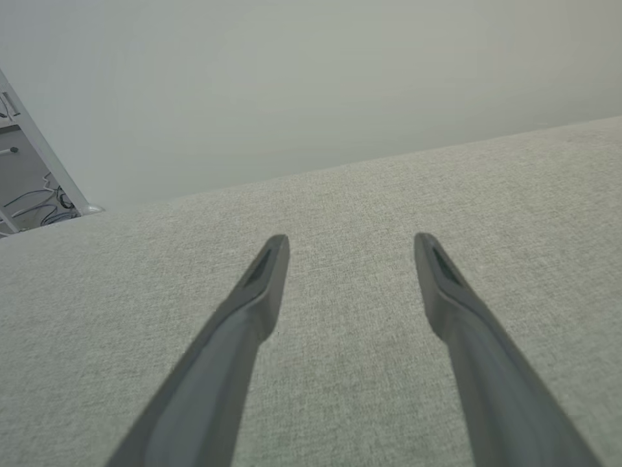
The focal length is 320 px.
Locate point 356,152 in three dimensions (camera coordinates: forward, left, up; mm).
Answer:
(551, -82, 144)

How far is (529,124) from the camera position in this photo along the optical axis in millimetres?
513

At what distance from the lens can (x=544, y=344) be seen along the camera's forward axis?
0.130m

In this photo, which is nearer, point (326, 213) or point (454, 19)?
point (326, 213)

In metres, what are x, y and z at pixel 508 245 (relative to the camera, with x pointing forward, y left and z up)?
(0.178, -0.119, -0.007)

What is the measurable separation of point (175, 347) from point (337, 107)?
1.445 feet

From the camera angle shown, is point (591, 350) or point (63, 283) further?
point (63, 283)

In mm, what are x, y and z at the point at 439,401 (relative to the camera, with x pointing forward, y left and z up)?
(123, -51, -67)

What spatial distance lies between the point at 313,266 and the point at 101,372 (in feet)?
0.401

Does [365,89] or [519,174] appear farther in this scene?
[365,89]

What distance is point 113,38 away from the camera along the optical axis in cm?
44.6

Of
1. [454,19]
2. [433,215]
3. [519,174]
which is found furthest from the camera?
[454,19]

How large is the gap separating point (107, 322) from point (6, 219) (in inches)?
51.04

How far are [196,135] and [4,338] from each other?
40.5 cm

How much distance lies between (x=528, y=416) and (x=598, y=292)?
0.456 ft

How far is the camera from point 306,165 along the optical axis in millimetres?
565

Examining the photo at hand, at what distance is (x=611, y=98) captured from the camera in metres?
0.482

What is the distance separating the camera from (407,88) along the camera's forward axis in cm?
48.2

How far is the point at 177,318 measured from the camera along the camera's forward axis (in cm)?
18.6

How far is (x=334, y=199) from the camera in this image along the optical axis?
0.857ft

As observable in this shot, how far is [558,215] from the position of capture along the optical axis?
0.191 m

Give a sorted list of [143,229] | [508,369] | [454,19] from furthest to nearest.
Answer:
1. [454,19]
2. [143,229]
3. [508,369]

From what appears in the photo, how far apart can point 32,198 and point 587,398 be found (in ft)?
5.997
